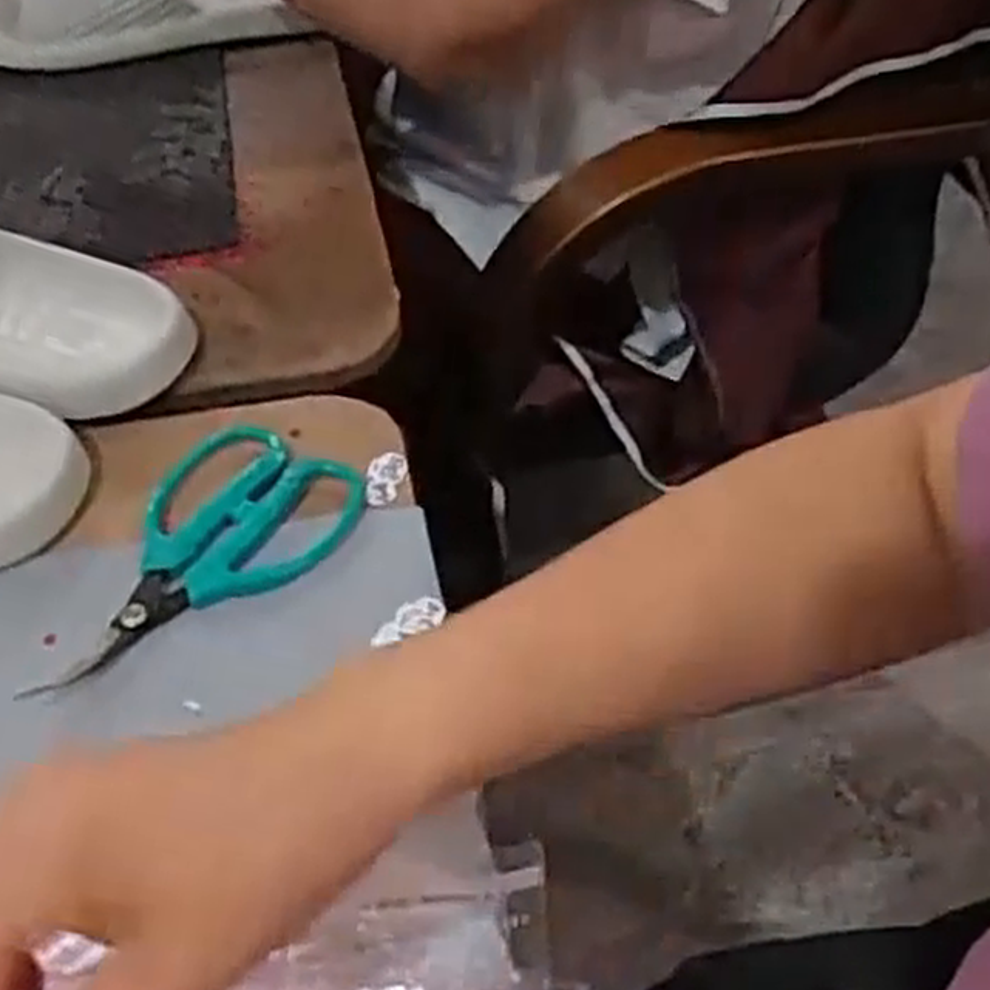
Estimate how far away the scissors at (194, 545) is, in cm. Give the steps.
Opposite edges: (17, 694), (341, 542)
Physical size across the view ≈ 14.1 cm
Size in pixels = √((341 - 17)² + (694 - 542)²) = 358 px
Focal length ≈ 1230 px
Depth = focal length × physical size / size in pixels = 1230 × 14.1 / 358 = 48.4 cm
